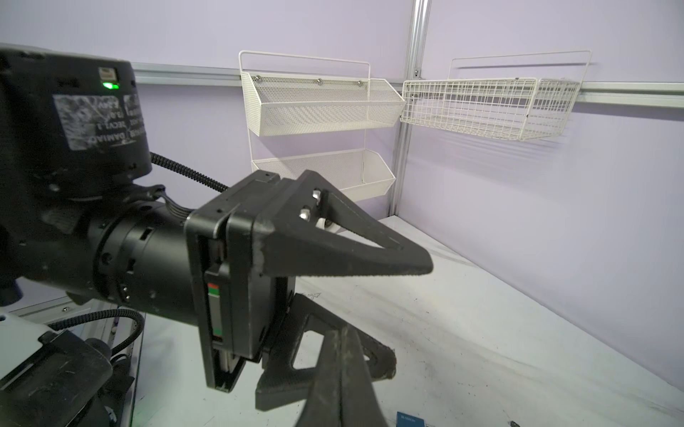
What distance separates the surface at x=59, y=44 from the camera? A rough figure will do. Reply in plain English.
It's about 35 cm away.
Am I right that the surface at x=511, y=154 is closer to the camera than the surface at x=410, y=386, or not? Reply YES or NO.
NO
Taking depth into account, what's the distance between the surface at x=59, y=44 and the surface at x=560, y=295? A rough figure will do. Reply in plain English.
97 cm or so.
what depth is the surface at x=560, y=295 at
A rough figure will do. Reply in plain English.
Roughly 50 cm from the viewpoint.
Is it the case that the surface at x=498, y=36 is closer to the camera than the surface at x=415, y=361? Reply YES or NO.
NO
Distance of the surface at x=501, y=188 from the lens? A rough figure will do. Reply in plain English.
57 cm or so.
